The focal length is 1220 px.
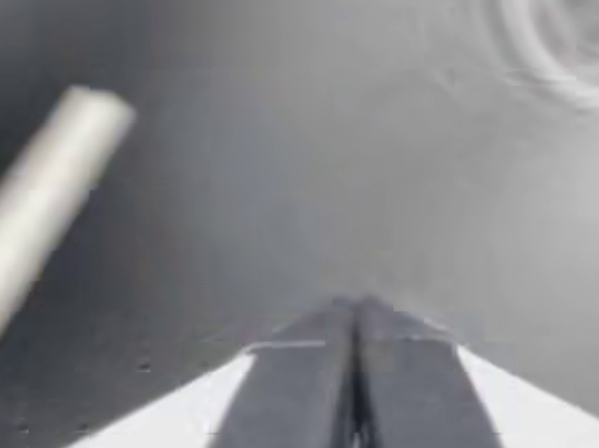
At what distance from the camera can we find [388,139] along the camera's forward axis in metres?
0.366

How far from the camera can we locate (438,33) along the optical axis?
1.357 feet

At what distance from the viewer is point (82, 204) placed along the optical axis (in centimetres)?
27.3

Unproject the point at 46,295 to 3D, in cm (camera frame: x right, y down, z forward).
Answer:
(-5.2, 1.5, 25.5)

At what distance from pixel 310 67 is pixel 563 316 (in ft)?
0.391

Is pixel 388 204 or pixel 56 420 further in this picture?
pixel 388 204

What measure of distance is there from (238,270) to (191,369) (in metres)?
0.034

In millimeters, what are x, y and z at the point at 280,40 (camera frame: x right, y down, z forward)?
(-5, -53, 351)

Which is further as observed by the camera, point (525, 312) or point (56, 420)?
point (525, 312)

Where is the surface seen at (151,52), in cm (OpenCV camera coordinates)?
(-3.7, -4.3, 31.1)

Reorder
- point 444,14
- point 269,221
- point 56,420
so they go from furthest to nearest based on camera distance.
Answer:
point 444,14
point 269,221
point 56,420

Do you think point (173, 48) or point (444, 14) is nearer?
point (173, 48)

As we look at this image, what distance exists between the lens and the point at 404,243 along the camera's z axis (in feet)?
1.148

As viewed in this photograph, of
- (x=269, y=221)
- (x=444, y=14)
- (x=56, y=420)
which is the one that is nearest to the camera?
(x=56, y=420)

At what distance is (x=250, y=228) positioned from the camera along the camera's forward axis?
307 millimetres

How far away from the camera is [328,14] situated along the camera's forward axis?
0.373 metres

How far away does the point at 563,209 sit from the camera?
1.389ft

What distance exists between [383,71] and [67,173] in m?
0.137

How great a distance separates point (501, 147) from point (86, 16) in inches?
6.47

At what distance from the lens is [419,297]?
34.5 cm

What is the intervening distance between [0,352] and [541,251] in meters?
0.212

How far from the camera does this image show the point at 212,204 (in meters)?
0.302

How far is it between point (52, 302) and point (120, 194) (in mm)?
37
